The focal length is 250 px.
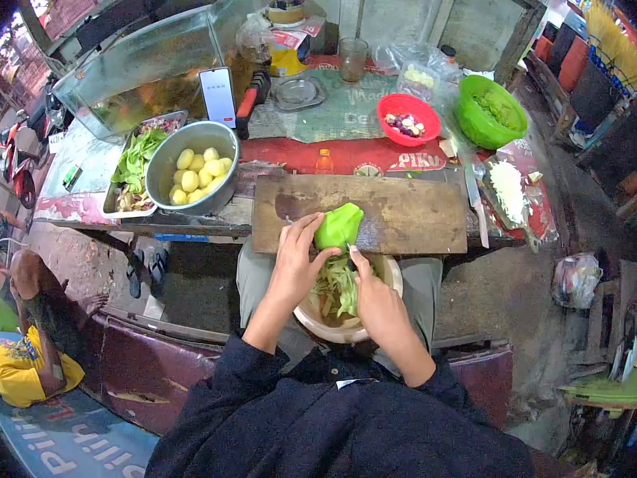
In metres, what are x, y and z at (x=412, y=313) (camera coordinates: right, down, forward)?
(0.181, 0.144, 0.434)

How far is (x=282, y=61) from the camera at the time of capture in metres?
0.538

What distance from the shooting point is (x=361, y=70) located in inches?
22.45

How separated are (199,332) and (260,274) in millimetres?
582

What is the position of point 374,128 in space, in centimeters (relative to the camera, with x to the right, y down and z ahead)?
(13.4, -26.4, 53.6)

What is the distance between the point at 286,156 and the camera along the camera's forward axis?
1.698ft

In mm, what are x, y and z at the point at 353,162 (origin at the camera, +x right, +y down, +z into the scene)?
(77, -167, 512)

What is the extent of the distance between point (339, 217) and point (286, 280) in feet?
0.456

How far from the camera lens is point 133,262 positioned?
3.604 ft

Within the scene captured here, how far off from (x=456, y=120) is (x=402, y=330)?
565mm

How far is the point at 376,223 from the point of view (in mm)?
441

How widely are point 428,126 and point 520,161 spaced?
34.3 centimetres

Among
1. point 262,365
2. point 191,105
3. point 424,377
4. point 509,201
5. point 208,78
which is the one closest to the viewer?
point 424,377

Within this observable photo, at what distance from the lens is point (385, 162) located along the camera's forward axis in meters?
0.511

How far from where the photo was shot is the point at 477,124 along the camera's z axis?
47.4 centimetres

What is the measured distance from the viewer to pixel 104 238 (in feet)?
3.738

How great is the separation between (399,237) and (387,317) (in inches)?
6.53

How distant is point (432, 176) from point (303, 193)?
295 mm

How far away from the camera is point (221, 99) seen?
458 mm

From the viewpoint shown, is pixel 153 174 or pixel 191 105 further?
pixel 191 105

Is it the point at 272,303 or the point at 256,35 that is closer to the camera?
the point at 272,303

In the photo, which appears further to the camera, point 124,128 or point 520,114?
point 124,128

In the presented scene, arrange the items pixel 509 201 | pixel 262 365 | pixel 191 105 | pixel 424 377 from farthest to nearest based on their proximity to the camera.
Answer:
pixel 191 105
pixel 509 201
pixel 262 365
pixel 424 377
